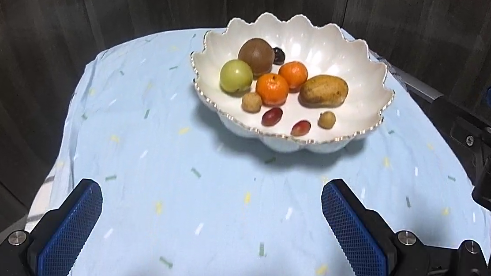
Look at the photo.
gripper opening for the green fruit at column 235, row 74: 46 millimetres.
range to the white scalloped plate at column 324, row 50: 428 millimetres.
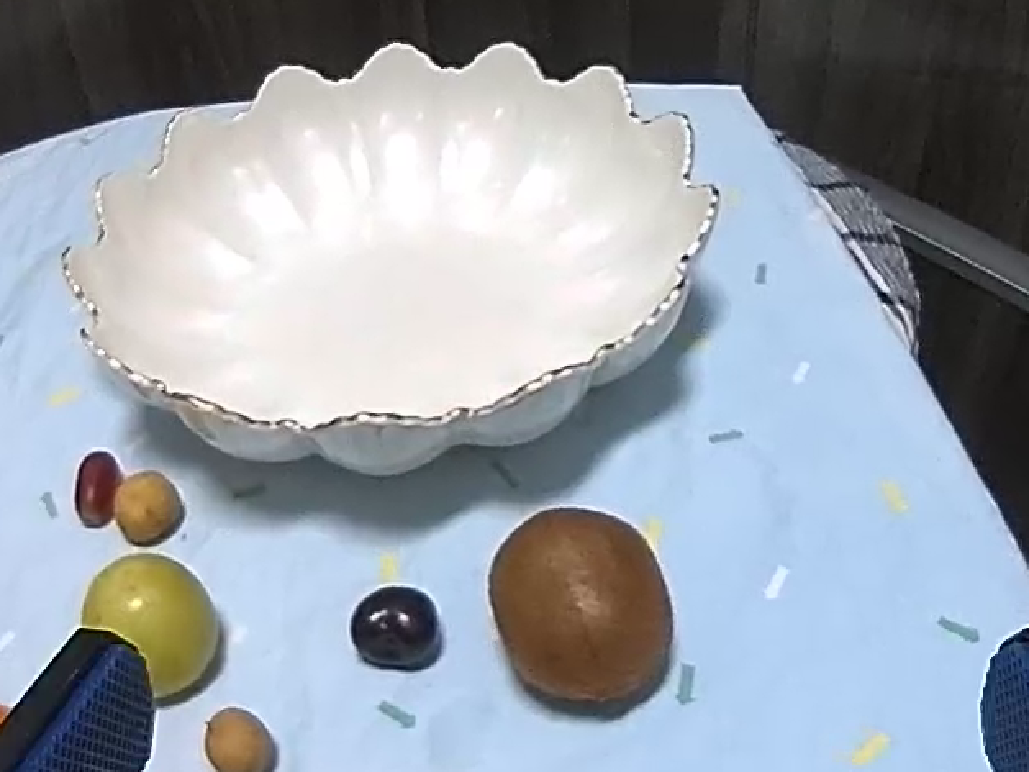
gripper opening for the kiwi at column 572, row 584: 54 millimetres.
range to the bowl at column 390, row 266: 488 millimetres.
